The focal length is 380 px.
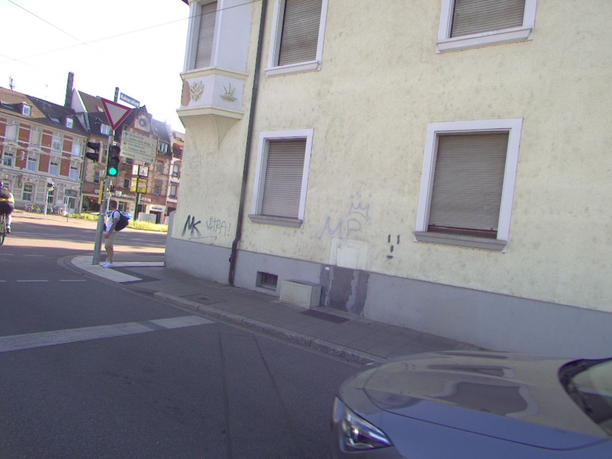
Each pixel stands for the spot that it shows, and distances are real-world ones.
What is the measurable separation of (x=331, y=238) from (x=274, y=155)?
8.34 ft

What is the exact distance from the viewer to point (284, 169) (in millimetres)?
8745

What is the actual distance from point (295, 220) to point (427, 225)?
2.81 m

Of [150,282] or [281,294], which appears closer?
[281,294]

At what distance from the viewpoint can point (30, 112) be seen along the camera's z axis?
50900 mm

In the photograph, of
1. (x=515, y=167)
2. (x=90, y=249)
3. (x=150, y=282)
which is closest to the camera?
(x=515, y=167)

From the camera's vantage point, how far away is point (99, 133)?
2275 inches

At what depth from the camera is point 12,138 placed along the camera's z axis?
4954cm

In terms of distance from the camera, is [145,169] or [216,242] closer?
[216,242]

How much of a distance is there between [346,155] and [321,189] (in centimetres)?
85

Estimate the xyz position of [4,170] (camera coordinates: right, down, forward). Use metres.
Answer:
(-37.18, -6.98, 48.89)

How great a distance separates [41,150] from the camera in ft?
171

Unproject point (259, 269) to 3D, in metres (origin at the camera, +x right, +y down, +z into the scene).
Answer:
(-1.05, 0.89, 8.65)

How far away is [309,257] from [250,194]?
87.6 inches

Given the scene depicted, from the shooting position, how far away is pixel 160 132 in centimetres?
6929

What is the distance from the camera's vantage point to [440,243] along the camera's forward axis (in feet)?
21.1

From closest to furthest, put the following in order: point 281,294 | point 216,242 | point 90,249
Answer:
1. point 281,294
2. point 216,242
3. point 90,249

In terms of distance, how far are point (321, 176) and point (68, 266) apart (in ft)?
22.9

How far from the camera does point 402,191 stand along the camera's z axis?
22.8ft

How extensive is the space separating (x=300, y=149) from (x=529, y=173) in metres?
4.67

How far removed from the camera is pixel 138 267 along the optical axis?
1044cm

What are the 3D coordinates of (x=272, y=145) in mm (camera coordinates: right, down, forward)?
(-766, -1917, 9027)

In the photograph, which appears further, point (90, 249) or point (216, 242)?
point (90, 249)
